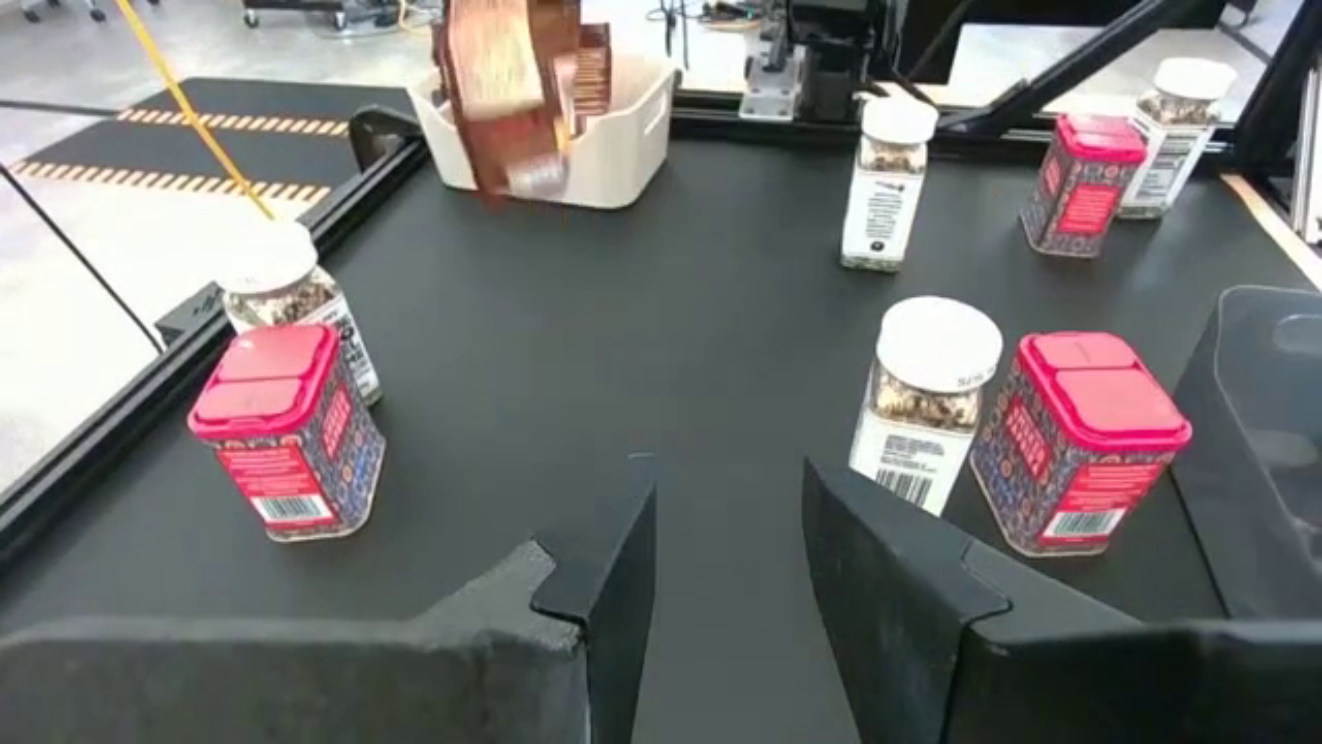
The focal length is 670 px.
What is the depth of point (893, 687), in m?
0.073
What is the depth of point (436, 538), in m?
0.317
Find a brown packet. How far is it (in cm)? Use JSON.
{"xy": [507, 38], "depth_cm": 28.9}
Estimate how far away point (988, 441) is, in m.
0.326
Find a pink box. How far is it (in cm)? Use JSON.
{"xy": [1085, 430], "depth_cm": 25.6}
